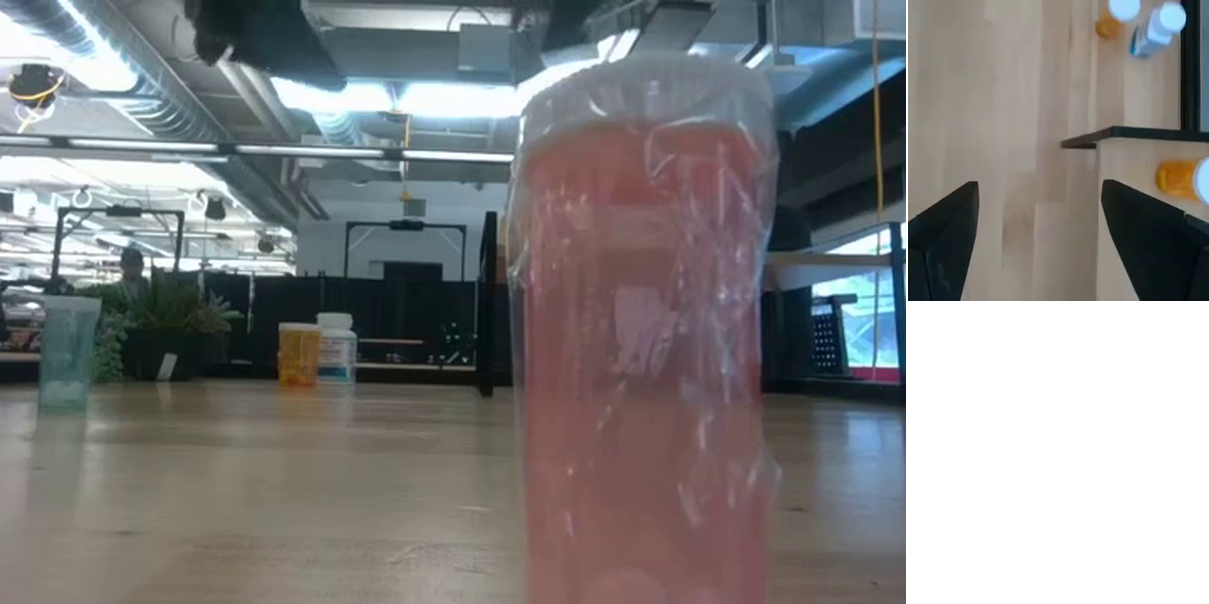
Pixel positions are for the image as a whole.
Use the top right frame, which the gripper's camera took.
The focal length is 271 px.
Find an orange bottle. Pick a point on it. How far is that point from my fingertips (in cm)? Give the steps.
Where the fingertips would meet: at (1045, 194), depth ≈ 10.9 cm
Orange bottle: at (1206, 179), depth ≈ 21.7 cm
Ahead = object depth - fingertip depth = 21.7 - 10.9 = 10.8 cm
Right of the fingertips ≈ 14.2 cm
Down from the fingertips ≈ 0.6 cm
Distance = √(ahead² + right² + down²) = √(10.8² + 14.2² + 0.6²) = 17.9 cm
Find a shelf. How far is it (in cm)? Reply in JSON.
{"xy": [1169, 155], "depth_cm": 28.3}
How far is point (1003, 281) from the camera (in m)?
0.40
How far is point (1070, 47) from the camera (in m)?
0.43
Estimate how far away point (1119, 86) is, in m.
0.44
